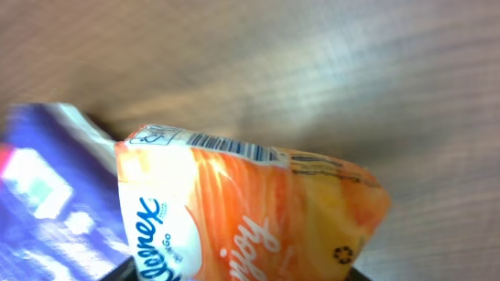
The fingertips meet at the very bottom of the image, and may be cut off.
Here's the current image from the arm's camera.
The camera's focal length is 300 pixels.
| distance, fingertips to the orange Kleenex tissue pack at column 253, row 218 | 1.3 inches |
